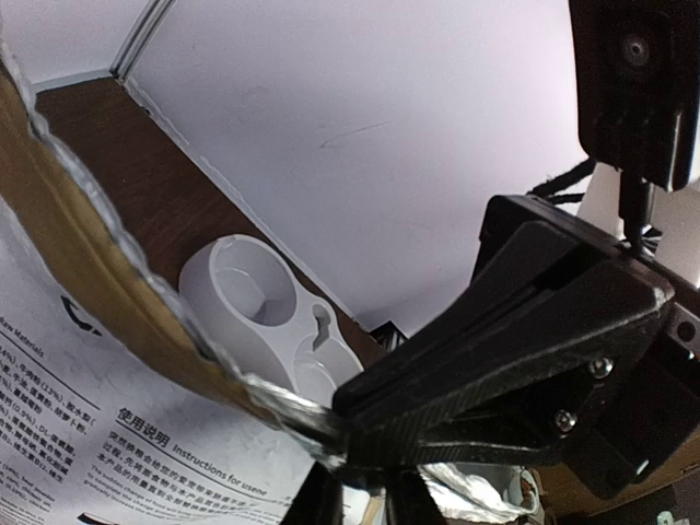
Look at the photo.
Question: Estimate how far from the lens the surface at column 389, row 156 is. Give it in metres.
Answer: 0.55 m.

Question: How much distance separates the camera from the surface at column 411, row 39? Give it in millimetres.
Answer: 448 mm.

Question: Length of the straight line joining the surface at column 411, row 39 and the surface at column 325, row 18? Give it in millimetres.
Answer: 130 mm.

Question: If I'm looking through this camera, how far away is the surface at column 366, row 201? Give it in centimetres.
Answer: 59 cm.

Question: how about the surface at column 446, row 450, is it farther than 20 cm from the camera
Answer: Nope.

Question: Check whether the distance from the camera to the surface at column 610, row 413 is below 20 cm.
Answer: Yep.

